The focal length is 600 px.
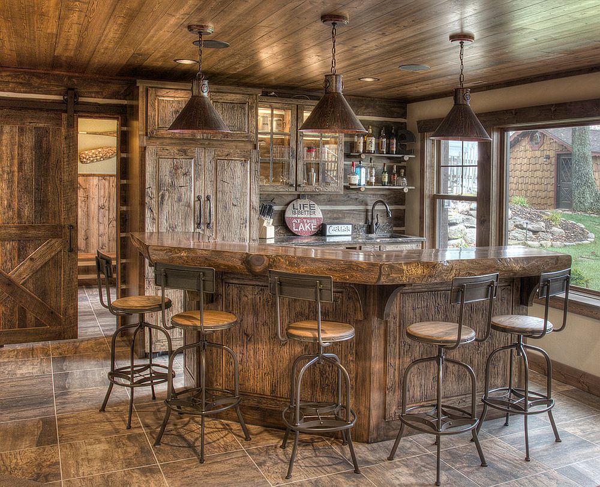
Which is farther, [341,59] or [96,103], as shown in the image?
[96,103]

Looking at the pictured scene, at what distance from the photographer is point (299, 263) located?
3.44 m

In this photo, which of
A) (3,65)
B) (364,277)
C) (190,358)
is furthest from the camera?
(3,65)

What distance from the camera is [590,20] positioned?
11.9ft

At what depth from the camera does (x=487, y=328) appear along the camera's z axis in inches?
137

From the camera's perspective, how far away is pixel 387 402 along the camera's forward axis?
12.2 feet

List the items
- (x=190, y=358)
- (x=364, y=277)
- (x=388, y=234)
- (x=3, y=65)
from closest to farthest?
(x=364, y=277)
(x=190, y=358)
(x=3, y=65)
(x=388, y=234)

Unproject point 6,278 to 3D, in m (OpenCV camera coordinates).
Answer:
(-2.81, 0.34, 5.77)

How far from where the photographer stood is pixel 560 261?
3.90 m

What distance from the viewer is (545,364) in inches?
209

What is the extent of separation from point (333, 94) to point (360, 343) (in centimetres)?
154

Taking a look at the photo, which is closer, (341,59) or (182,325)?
(182,325)

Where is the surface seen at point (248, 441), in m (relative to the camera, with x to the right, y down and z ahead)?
(-0.32, 1.23, 3.74)

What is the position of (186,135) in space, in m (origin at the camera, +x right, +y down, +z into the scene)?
(-1.03, -0.99, 5.52)

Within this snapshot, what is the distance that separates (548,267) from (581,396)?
1.48 m

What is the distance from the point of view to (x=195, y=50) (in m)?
4.61

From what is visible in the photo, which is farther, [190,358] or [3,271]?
[3,271]

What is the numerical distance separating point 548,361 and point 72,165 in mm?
4579

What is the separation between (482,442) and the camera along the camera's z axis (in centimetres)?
377

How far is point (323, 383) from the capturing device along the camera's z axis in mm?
3785

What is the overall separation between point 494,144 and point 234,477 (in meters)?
4.13

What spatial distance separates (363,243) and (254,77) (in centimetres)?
202

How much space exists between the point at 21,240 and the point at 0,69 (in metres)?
1.59
